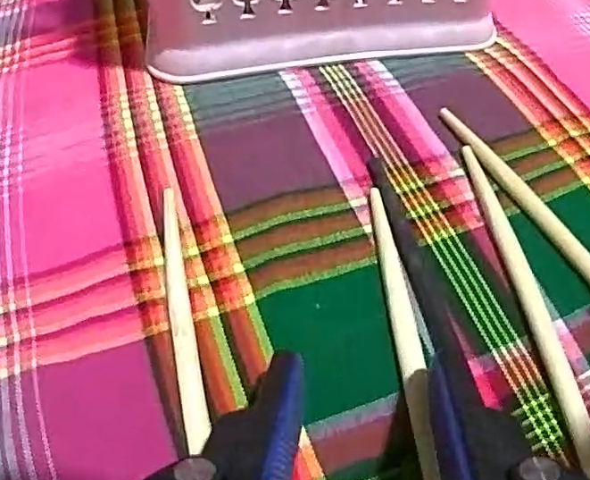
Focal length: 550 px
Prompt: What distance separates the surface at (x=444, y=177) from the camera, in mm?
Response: Estimated at 169 mm.

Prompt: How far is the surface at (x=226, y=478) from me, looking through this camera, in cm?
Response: That's 8.2 cm.

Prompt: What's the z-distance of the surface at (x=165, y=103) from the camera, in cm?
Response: I'd estimate 19.0 cm.

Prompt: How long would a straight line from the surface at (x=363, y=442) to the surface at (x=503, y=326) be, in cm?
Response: Just about 4.9 cm.

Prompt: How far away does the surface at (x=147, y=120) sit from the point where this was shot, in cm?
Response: Maybe 18.4 cm.

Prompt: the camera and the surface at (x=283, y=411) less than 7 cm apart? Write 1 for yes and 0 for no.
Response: 0

